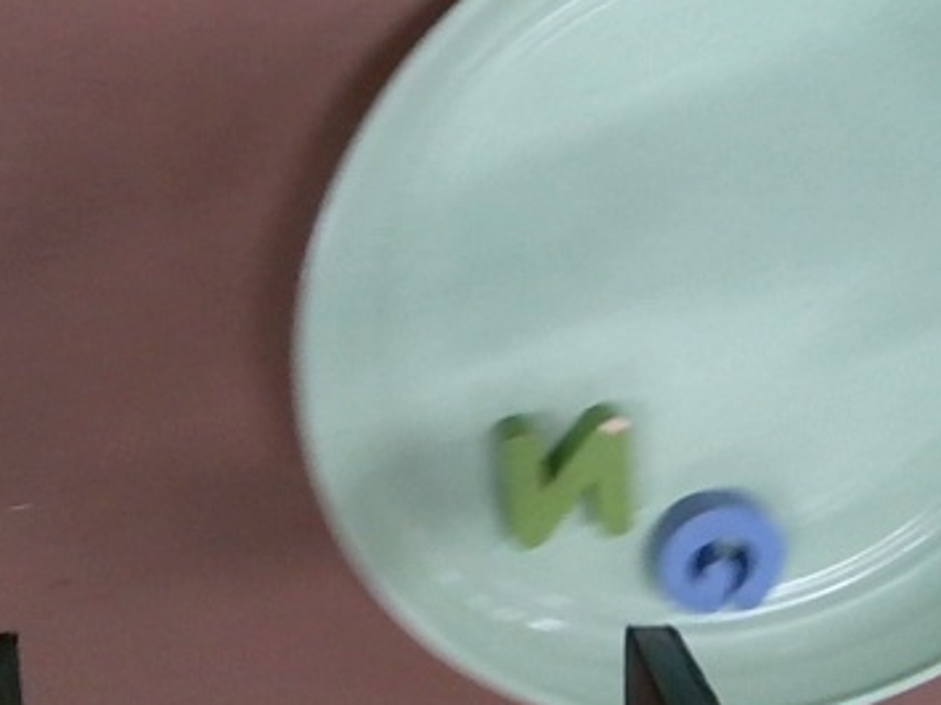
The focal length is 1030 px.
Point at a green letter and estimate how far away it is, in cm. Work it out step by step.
Position in the image: (568, 475)
Edges: (496, 487), (632, 467)
Span in pixels = √((632 − 496)² + (487 − 467)²) = 137 px
True span ≈ 3.2 cm
Depth = focal length × true span / span in pixels = 1030 × 3.2 / 137 = 24.1 cm
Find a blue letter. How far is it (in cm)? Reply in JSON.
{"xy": [719, 552], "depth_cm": 25.3}
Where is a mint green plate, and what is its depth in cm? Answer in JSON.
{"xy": [913, 112], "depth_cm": 22.0}
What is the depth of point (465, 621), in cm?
24.0
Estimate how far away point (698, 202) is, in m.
0.225
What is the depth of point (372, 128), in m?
0.195
